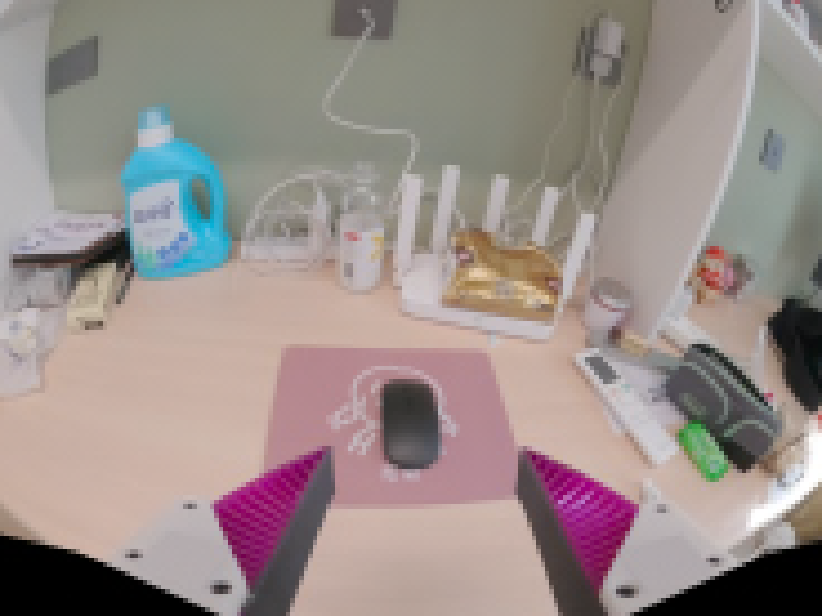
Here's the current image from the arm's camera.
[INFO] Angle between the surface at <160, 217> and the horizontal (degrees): 87
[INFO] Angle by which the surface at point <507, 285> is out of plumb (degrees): 43
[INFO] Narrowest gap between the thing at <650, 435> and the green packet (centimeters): 2.1
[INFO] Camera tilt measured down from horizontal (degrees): 38
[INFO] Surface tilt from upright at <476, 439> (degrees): 90
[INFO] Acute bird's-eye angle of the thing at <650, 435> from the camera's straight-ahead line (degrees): 31
